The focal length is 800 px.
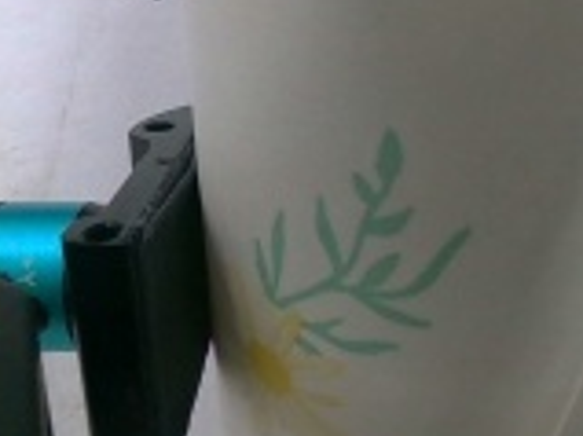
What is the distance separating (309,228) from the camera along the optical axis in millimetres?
69

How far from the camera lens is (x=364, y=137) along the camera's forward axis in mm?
62

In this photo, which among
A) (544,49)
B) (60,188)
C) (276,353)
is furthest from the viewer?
(60,188)

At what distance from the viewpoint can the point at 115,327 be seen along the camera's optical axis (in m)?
0.075

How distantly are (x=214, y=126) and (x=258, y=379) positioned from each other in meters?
0.027

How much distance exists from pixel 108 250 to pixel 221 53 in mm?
20

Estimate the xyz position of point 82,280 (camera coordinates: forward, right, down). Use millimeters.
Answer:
(74, -19, 5)

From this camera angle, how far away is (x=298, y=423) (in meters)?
0.081

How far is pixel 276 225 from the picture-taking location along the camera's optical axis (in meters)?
0.071

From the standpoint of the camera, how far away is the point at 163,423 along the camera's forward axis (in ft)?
0.264

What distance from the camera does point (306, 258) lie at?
0.230 ft

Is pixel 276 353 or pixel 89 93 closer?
pixel 276 353

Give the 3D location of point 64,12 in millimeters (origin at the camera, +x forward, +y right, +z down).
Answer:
(213, -60, -55)

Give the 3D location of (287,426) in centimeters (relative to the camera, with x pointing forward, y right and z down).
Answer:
(8.2, 0.0, 2.1)

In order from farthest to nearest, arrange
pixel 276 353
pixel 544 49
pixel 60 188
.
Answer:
pixel 60 188 → pixel 276 353 → pixel 544 49

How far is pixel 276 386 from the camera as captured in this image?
0.081 metres

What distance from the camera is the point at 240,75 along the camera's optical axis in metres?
0.067

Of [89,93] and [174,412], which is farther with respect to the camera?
[89,93]

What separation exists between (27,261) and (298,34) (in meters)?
0.036

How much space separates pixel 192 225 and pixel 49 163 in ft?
0.397

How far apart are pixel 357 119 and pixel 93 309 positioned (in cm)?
3.1

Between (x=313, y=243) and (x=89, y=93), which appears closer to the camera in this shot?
(x=313, y=243)
